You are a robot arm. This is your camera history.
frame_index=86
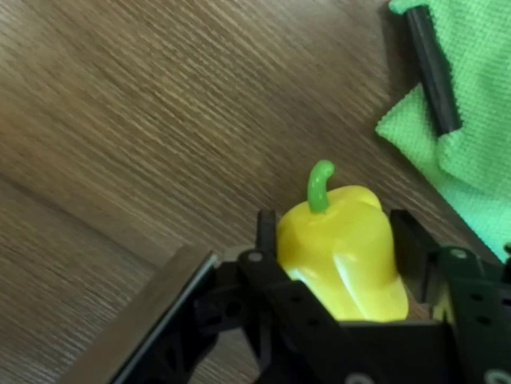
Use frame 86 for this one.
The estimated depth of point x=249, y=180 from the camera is 18 cm.
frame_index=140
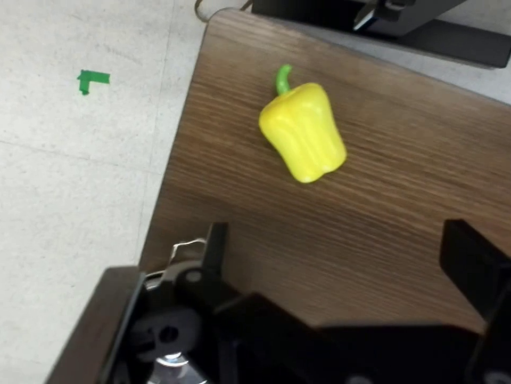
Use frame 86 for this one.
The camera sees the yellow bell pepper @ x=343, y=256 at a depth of 14 cm.
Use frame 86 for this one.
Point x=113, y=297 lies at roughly 20 cm from the camera.
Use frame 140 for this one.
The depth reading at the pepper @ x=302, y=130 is 23 cm.
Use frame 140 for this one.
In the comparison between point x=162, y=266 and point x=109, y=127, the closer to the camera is point x=162, y=266.
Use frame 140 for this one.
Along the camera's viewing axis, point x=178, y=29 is 91 cm out.
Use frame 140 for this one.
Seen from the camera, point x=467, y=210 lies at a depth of 28 cm.
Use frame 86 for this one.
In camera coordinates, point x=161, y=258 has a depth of 19 cm.
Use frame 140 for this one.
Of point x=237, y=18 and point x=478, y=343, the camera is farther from point x=237, y=18.
